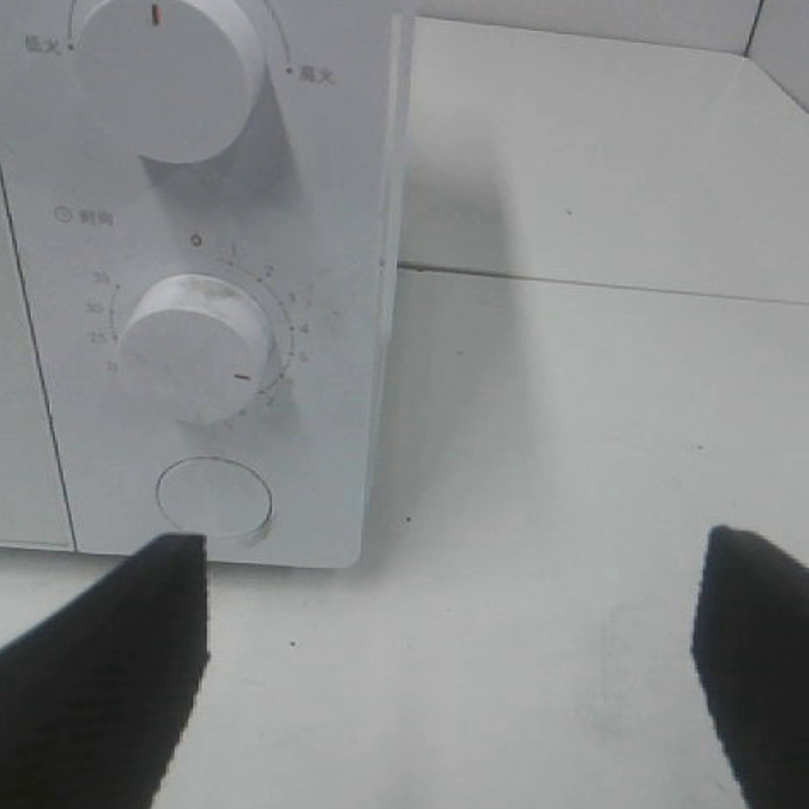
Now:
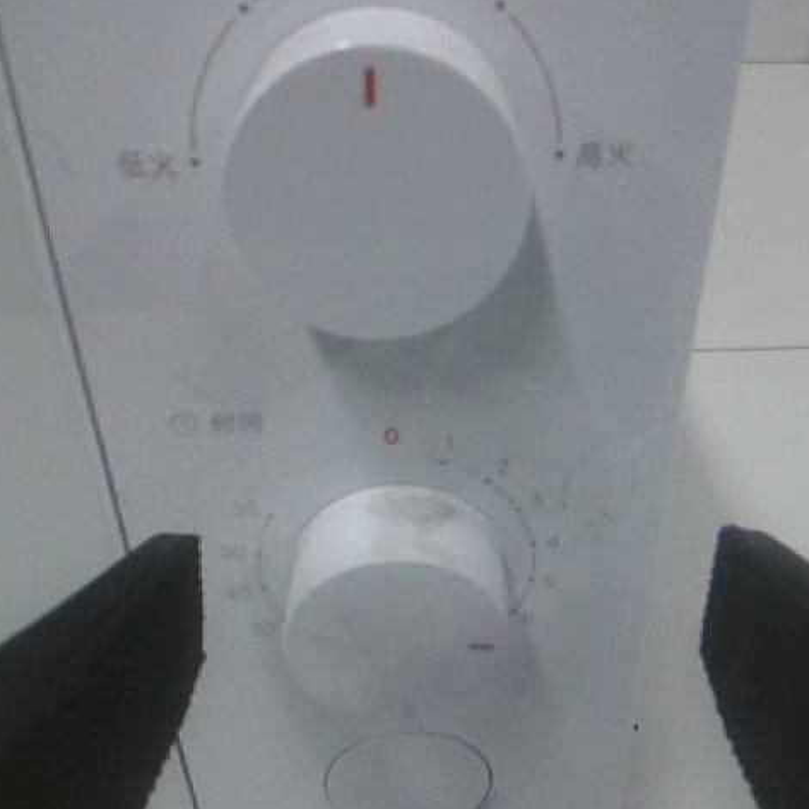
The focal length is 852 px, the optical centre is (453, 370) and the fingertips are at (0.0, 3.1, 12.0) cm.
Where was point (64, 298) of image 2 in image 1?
out of view
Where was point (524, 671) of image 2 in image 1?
[289, 422]
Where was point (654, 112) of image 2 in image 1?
[346, 49]
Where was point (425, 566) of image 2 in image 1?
[204, 316]
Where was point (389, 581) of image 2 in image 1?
[181, 322]
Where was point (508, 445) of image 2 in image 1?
[272, 257]
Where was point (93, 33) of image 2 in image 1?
out of view
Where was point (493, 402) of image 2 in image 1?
[260, 226]
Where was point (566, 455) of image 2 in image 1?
[310, 269]
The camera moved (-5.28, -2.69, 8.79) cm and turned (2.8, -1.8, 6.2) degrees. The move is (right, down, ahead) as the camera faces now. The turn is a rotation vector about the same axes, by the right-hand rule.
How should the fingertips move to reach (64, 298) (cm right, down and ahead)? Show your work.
Match in image 1: out of view, so can't triangulate
Depth: about 12.6 cm
Right of the camera = (x - centre x) * depth / focal length = (64 - 453) * 12.6 / 852 = -5.8 cm
Down from the camera = (y - centre y) * depth / focal length = (298 - 370) * 12.6 / 852 = -1.1 cm
From the fingertips = (right, down, depth) - fingertips = (-5.8, -1.1, 12.6) - (0.0, 3.1, 12.0) = (-5.8, -4.2, 0.6) cm
Between the fingers? no
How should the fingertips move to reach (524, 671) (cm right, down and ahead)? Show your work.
Match in image 1: (289, 422)
Lens distortion: small
Corrected for the turn = (289, 422) rotated by (-2.8, 1.8, -6.2) degrees = (325, 479)
Shift in x = 325 - 524 = -199 px
Pixels from centre = 325 - 453 = -128 px
Depth = (focal length * move right - pixels from centre * move ahead) / shift = (852 * (-5.28) - (-128) * 8.79) / (-199) = (-4498.56 - (-1125.12)) / (-199) = -3373.44 / (-199) = 17.0 cm
Right of the camera = (x - centre x) * depth / focal length = (524 - 453) * 17.0 / 852 = 1.4 cm
Down from the camera = (y - centre y) * depth / focal length = (671 - 370) * 17.0 / 852 = 6.0 cm
From the fingertips = (right, down, depth) - fingertips = (1.4, 6.0, 17.0) - (0.0, 3.1, 12.0) = (1.4, 2.9, 5.0) cm
Between the fingers? no
